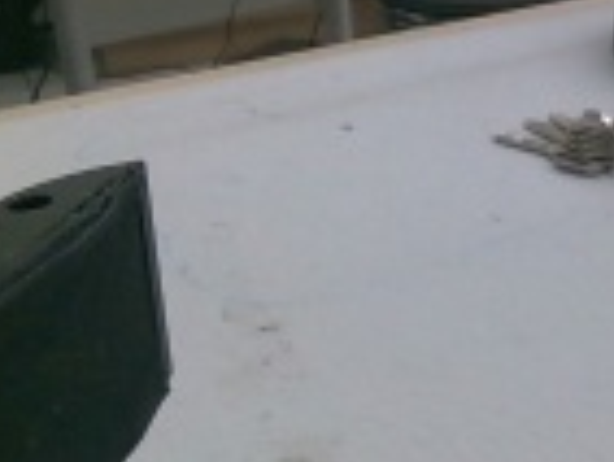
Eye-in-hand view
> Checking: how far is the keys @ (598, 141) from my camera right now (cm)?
33.8 centimetres
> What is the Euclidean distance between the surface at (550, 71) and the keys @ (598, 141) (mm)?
90 millimetres
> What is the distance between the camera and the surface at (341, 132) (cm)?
37.5 centimetres
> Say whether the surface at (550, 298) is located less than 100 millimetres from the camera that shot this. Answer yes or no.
no
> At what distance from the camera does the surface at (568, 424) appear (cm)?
20.3 centimetres
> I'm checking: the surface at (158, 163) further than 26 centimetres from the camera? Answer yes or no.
yes
